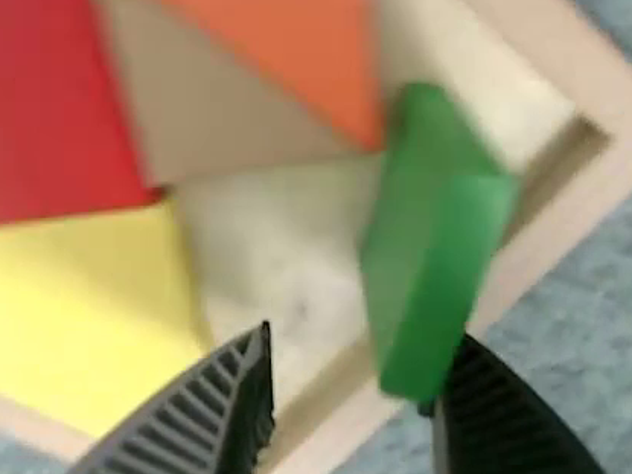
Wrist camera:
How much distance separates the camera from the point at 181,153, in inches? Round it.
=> about 4in
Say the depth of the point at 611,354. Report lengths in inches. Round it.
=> about 5in
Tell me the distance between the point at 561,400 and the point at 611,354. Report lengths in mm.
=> about 15mm
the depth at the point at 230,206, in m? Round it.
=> about 0.11m
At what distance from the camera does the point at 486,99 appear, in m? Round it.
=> about 0.10m
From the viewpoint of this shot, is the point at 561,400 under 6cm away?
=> no
